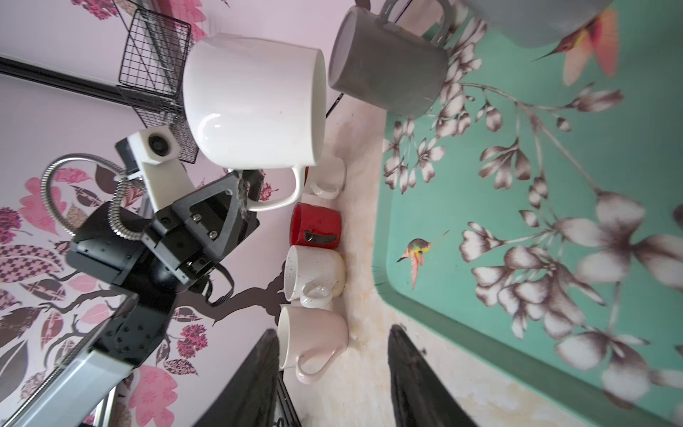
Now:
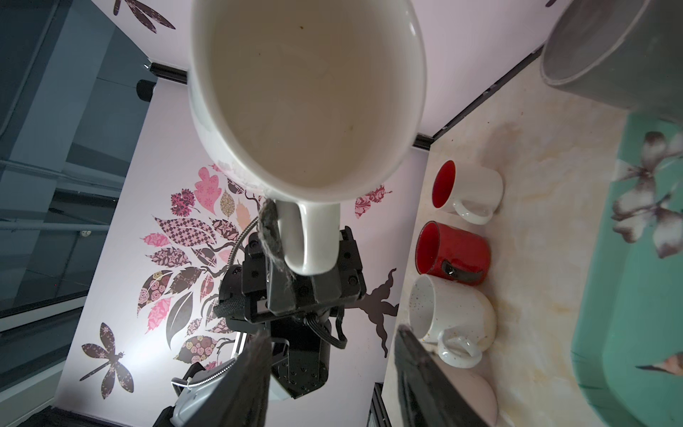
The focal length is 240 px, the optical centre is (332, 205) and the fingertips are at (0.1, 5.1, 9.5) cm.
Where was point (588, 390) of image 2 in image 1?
[378, 286]
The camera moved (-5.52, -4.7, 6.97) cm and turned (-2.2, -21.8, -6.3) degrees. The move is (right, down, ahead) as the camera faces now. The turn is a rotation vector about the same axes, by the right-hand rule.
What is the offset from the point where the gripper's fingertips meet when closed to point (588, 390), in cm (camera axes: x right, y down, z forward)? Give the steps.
In image 1: (378, 286)
Lens distortion: small
Corrected for the turn = (378, 286) rotated by (2.2, 21.8, 6.3) degrees = (473, 298)
Disparity in x = 473 − 588 = -115 px
Pixels from centre = 473 − 332 = 141 px
Depth = (focal length × move right − pixels from centre × move ahead) / disparity = (240 × (-5.52) − 141 × 6.97) / (-115) = (-1324.8 − 982.77) / (-115) = -2307.57 / (-115) = 20.1 cm
Right of the camera ≈ 21.5 cm
Down from the camera ≈ 14.5 cm
From the fingertips = (right, down, depth) − fingertips = (21.5, 14.5, 20.1) − (0.1, 5.1, 9.5) = (21.4, 9.4, 10.6) cm
Between the fingers? no
